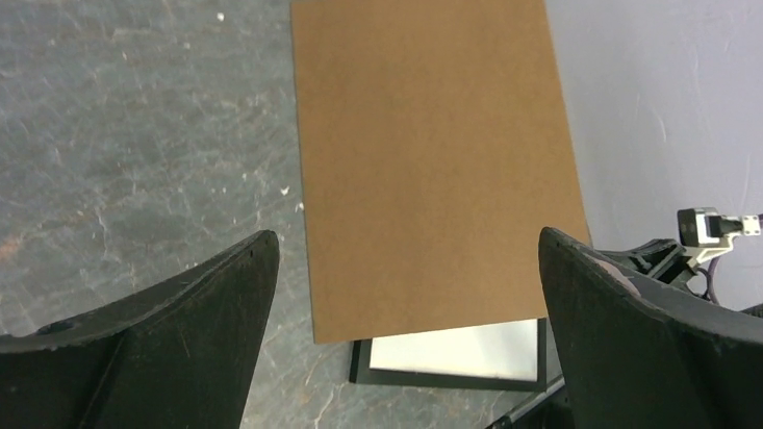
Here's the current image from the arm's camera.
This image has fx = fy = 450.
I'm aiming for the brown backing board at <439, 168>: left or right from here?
right
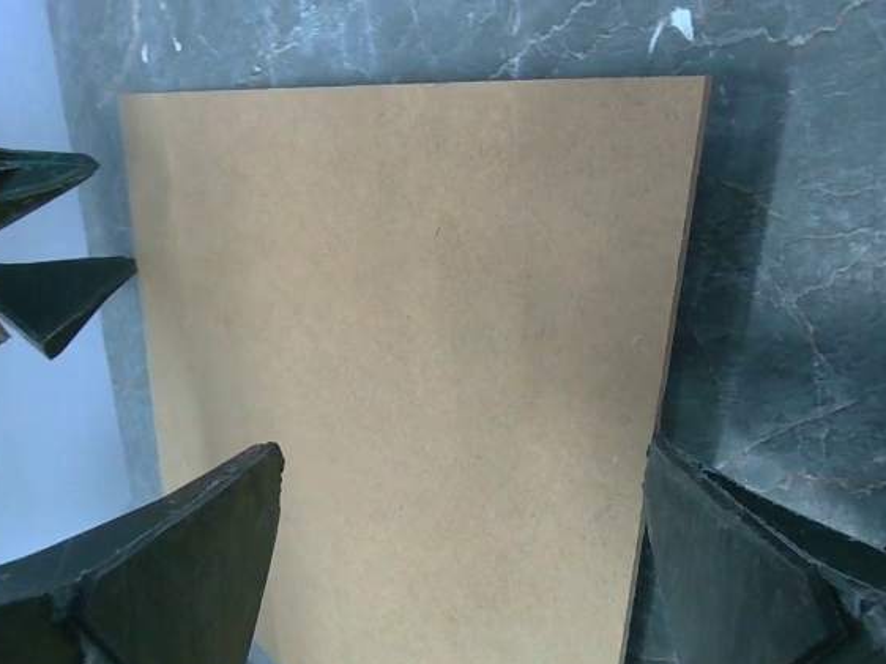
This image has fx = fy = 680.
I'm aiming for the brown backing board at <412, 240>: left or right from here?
left
